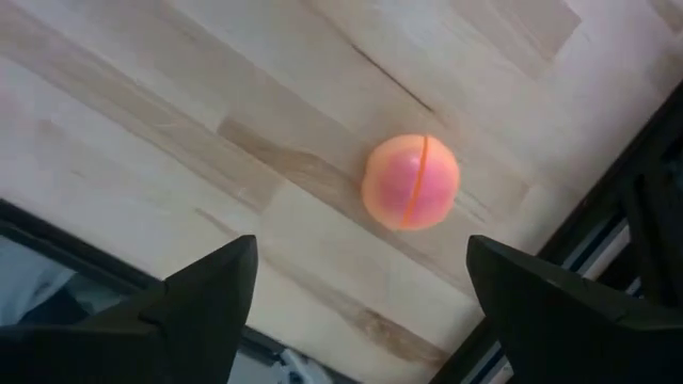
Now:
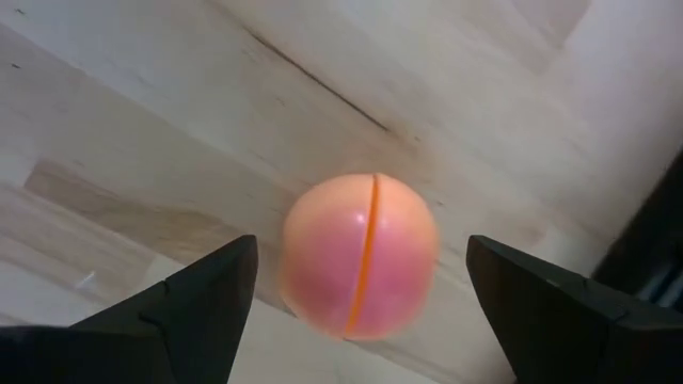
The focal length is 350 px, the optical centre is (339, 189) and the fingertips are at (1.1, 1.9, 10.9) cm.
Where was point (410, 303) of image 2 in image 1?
[438, 210]
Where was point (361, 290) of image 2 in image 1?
[414, 197]
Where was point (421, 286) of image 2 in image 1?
[447, 202]
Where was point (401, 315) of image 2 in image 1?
[435, 217]
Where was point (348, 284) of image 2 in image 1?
[407, 192]
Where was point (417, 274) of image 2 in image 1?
[445, 194]
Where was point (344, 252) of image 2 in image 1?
[406, 174]
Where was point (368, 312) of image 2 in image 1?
[417, 210]
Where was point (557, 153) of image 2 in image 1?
[545, 134]
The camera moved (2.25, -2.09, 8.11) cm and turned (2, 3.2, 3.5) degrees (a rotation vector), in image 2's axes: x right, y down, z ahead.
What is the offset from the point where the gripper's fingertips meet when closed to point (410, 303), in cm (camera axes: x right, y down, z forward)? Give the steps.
Same point in image 1: (438, 210)
Lens distortion: small
With the camera's turn undone = (438, 210) rotated by (-2, -3.2, -3.5) degrees = (419, 216)
Disparity in y = 216 − 303 = -87 px
Pixels from centre = 216 − 189 = 27 px
Depth = (focal length × move down − pixels from centre × move ahead) / disparity = (350 × (-2.09) − 27 × 8.11) / (-87) = (-731.5 − 218.97) / (-87) = -950.47 / (-87) = 10.9 cm
Right of the camera = (x − centre x) × depth / focal length = (410 − 339) × 10.9 / 350 = 2.2 cm
Down from the camera = (y − centre y) × depth / focal length = (303 − 189) × 10.9 / 350 = 3.6 cm
From the fingertips = (right, down, depth) − fingertips = (2.2, 3.6, 10.9) − (1.1, 1.9, 10.9) = (1.1, 1.7, 0.0) cm
Is that point where the fingertips would close? maybe
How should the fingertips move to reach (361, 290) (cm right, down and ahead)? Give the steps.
Same point in image 1: (414, 197)
Lens distortion: small
With the camera's turn undone = (414, 197) rotated by (-2, -3.2, -3.5) degrees = (395, 205)
Disparity in y = 205 − 290 = -85 px
Pixels from centre = 205 − 189 = 16 px
Depth = (focal length × move down − pixels from centre × move ahead) / disparity = (350 × (-2.09) − 16 × 8.11) / (-85) = (-731.5 − 129.76) / (-85) = -861.26 / (-85) = 10.1 cm
Right of the camera = (x − centre x) × depth / focal length = (361 − 339) × 10.1 / 350 = 0.6 cm
Down from the camera = (y − centre y) × depth / focal length = (290 − 189) × 10.1 / 350 = 2.9 cm
From the fingertips = (right, down, depth) − fingertips = (0.6, 2.9, 10.1) − (1.1, 1.9, 10.9) = (-0.5, 1.0, -0.8) cm
Is that point where the fingertips would close? yes
